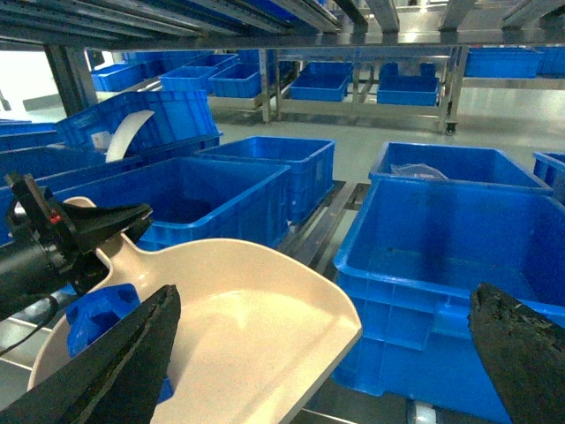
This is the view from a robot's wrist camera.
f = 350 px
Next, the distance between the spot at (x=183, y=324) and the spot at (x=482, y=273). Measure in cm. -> 64.2 centimeters
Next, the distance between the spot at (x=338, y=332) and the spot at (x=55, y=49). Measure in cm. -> 138.4 centimeters
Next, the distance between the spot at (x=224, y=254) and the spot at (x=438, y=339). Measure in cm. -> 24.0 centimeters
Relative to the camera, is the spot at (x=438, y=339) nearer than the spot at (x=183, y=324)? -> no
